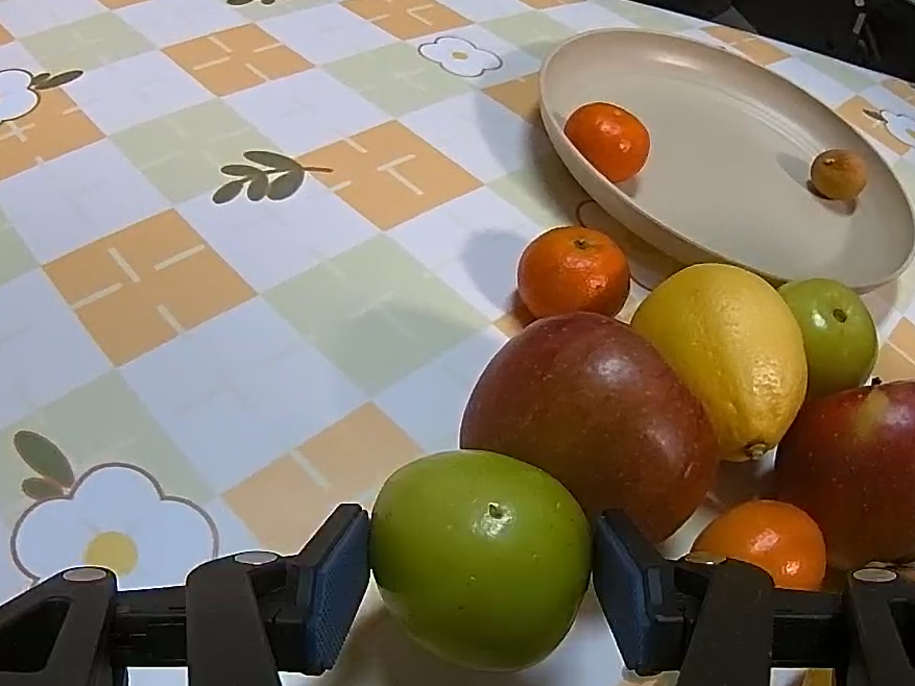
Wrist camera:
Input: If the two were slid sideways, each keeping its distance from the camera, until they overlapped in the picture, which of the little brown fruit near (838, 175) or the round green apple near (480, 559) would be on top?
Output: the round green apple
Input: If a banner gradually covered the image from the top down, which of the round green apple near (480, 559) or the small mandarin near (608, 139) would be hidden first?
Output: the small mandarin
Input: Which of the small mandarin near (608, 139) or the smaller green apple near (829, 337) has the larger y coordinate if y increases downward in the image?
Output: the smaller green apple
Input: If the photo is rotated 180 degrees, on which side of the yellow lemon does the round green apple near (480, 559) appear, left or right?
Output: right
Input: In a camera frame with z pointing forward, is the z-offset from the small mandarin near (608, 139) to the round green apple near (480, 559) negative or positive?
Output: negative
Input: Picture this frame reflected across its vertical center line. On which side of the round green apple near (480, 559), left or right, does the yellow lemon land?
Output: left
